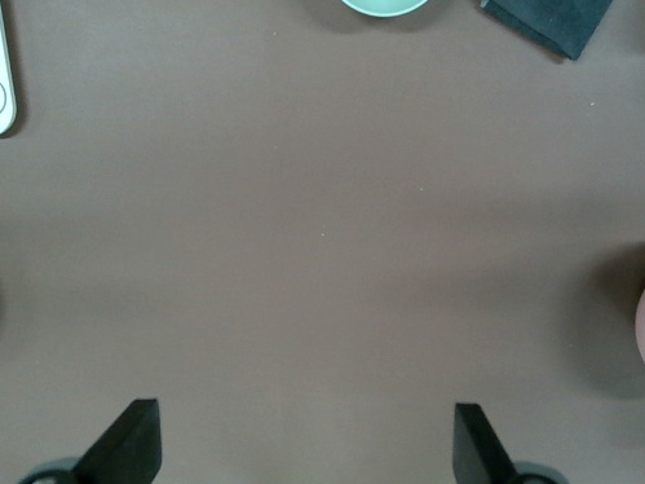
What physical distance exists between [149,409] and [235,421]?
0.518m

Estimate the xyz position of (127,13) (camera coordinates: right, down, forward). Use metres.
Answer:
(-0.194, -0.228, 0.499)

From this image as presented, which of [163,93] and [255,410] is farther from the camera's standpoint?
[255,410]

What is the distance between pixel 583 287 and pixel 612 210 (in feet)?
0.309

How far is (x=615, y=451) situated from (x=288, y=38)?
0.637m

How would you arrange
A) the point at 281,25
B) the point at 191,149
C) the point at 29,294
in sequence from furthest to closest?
1. the point at 29,294
2. the point at 191,149
3. the point at 281,25

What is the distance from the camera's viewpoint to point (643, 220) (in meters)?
0.540

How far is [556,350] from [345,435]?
0.912 ft

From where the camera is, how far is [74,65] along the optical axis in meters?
0.515

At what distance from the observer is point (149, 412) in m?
0.146

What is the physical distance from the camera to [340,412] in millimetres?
620

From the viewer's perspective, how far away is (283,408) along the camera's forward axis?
0.621 m

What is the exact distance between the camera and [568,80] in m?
0.502

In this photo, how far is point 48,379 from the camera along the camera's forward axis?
621mm

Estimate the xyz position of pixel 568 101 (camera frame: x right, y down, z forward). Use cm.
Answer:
(25.7, -14.7, 50.8)

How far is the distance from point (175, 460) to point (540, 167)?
22.31 inches

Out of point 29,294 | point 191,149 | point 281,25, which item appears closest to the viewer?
point 281,25

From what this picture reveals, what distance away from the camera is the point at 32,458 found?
65.3cm

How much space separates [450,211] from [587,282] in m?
0.184

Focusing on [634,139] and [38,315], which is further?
[38,315]

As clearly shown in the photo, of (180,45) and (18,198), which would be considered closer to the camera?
(180,45)

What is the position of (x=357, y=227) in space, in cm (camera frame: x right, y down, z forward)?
(3.9, -1.7, 55.4)

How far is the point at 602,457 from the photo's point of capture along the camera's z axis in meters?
0.627
